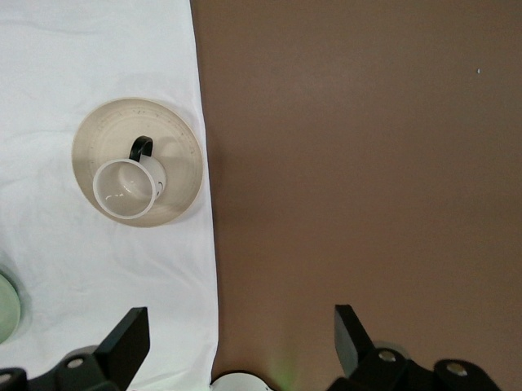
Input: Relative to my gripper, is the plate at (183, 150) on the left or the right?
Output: left
